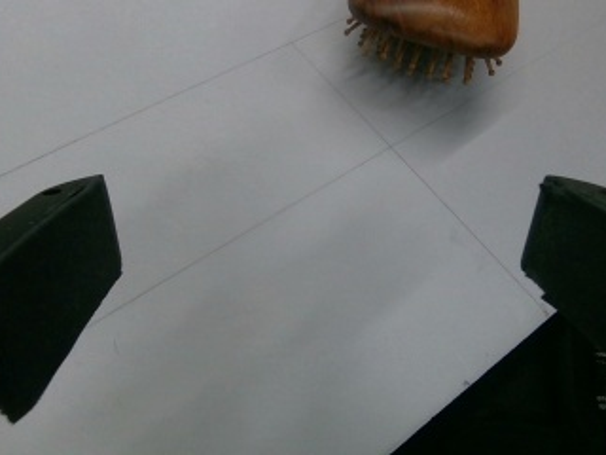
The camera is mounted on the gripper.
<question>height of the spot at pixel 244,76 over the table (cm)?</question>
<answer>around 0.0 cm</answer>
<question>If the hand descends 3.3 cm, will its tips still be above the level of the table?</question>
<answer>yes</answer>
